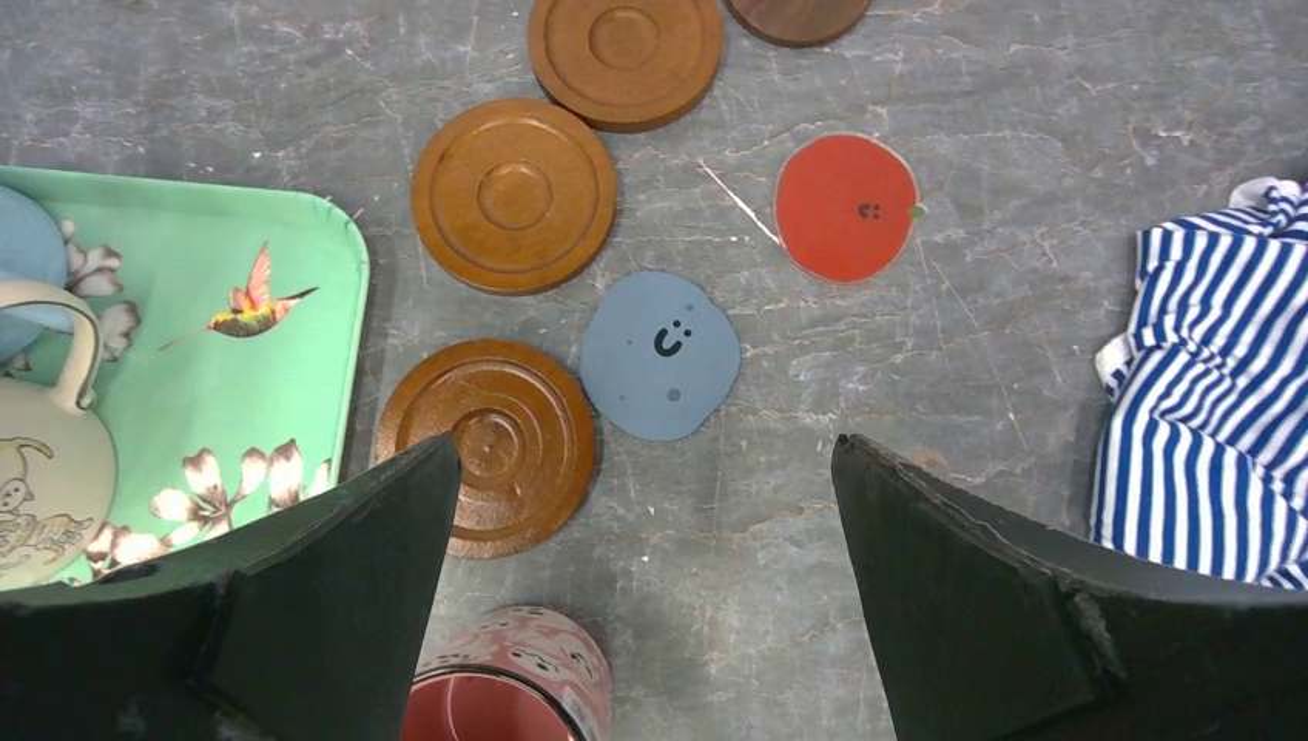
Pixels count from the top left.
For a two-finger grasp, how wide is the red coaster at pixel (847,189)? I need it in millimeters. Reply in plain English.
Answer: The breadth of the red coaster at pixel (847,189) is about 77mm.
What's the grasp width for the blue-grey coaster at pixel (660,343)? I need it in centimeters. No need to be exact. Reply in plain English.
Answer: The physical width of the blue-grey coaster at pixel (660,343) comes out to 8cm.
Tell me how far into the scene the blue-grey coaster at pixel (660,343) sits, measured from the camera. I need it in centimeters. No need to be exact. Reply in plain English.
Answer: The camera sees the blue-grey coaster at pixel (660,343) at a depth of 35cm.
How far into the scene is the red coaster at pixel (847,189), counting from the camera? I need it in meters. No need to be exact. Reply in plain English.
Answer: The estimated depth of the red coaster at pixel (847,189) from the camera is 0.37m.
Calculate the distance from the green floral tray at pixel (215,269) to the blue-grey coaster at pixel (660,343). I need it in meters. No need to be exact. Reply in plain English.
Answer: The distance from the green floral tray at pixel (215,269) to the blue-grey coaster at pixel (660,343) is 0.24m.
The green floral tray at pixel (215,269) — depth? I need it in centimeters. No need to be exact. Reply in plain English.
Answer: Seen from the camera, the green floral tray at pixel (215,269) lies at a depth of 35cm.
